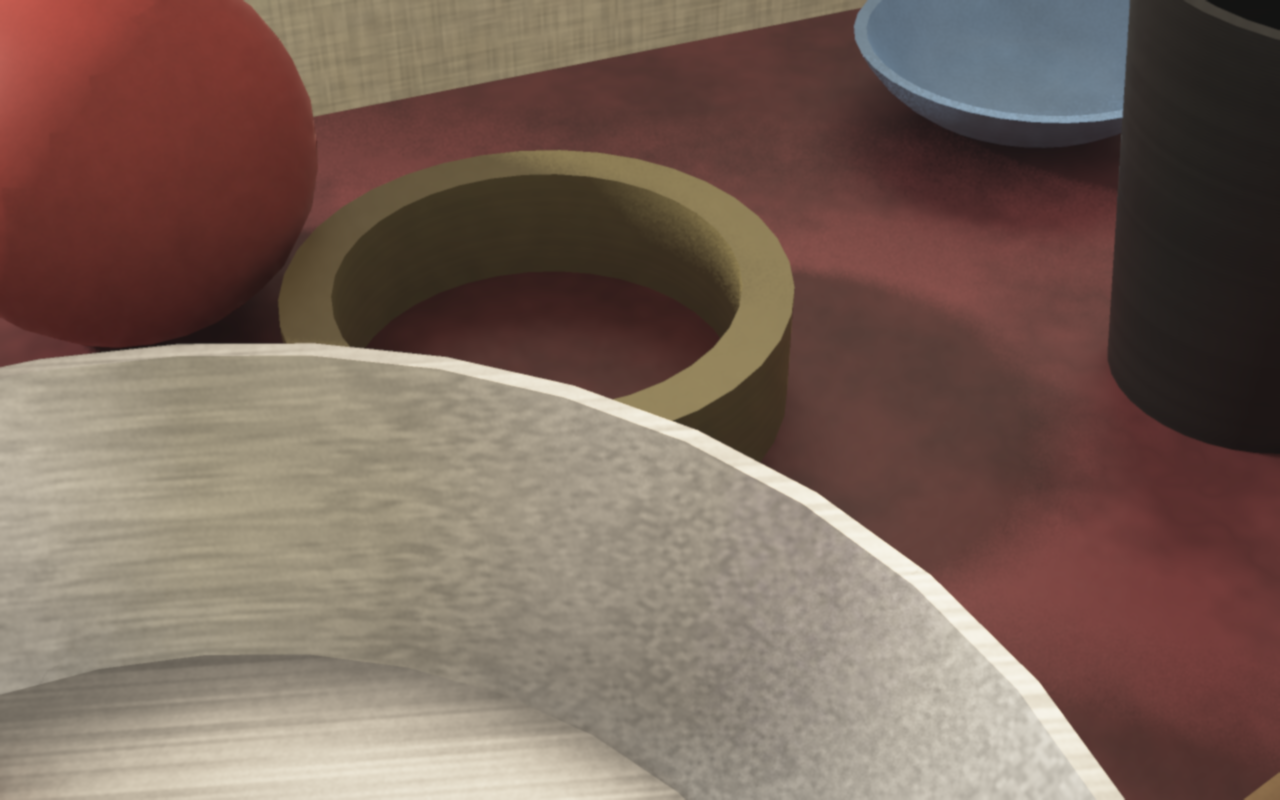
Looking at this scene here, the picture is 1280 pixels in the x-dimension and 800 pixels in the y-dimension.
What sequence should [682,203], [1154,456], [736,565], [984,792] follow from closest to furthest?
1. [984,792]
2. [736,565]
3. [1154,456]
4. [682,203]

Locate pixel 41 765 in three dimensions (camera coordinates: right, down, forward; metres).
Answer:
(-0.088, 0.054, 0.238)

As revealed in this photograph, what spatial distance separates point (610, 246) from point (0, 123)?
12.1 centimetres

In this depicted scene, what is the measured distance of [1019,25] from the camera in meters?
0.418

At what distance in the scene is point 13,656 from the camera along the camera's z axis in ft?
0.814

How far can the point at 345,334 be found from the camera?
31.1 cm

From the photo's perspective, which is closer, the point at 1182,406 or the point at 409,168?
the point at 1182,406

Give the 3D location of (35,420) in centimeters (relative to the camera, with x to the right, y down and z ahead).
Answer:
(-9.2, 0.3, 24.5)

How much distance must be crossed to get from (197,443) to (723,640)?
8.7 centimetres

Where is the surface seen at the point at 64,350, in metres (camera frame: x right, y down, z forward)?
(-0.115, -0.010, 0.323)

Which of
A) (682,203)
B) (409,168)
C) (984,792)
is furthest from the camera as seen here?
(409,168)

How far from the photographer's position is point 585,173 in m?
0.329

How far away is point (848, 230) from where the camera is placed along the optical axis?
356 mm

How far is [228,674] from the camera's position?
0.251 m

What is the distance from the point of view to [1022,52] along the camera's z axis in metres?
0.413

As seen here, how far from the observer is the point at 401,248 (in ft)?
1.065

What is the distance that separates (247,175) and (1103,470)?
0.165 meters

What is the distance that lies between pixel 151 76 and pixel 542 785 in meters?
0.141

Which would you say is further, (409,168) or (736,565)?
(409,168)

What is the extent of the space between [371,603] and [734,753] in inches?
2.48

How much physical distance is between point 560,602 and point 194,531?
0.059 m

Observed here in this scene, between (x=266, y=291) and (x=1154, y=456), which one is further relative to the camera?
(x=266, y=291)

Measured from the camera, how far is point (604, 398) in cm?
23.9
